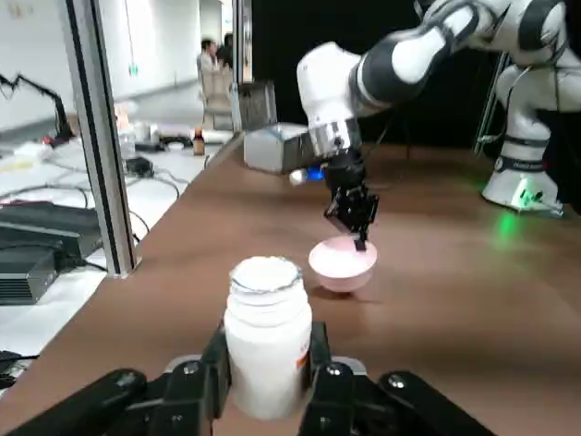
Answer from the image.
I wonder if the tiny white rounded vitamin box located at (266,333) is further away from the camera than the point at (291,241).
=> Nope
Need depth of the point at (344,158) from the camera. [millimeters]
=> 616 millimeters
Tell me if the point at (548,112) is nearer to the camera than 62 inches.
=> Yep
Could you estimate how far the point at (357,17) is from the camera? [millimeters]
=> 1499 millimeters
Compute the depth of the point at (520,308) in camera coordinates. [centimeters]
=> 64.2 centimeters
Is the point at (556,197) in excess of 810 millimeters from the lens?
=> Yep
